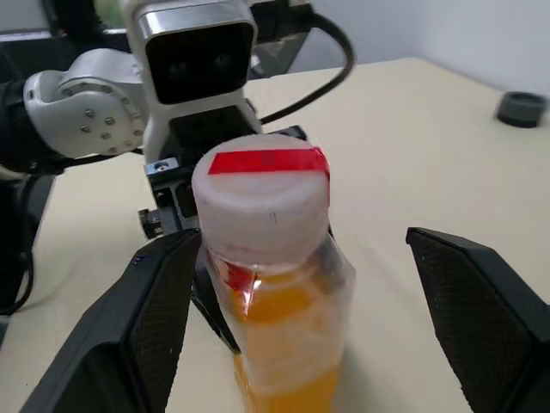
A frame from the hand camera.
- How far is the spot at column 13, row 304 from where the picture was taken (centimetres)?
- around 28.2 cm
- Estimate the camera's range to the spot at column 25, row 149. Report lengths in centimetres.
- around 22.5 cm
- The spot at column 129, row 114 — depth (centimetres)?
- around 22.3 cm
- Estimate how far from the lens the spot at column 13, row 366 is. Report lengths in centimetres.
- around 24.4 cm
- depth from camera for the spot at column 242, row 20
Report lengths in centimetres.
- around 12.4 cm
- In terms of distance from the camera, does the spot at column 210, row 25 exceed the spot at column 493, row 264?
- yes
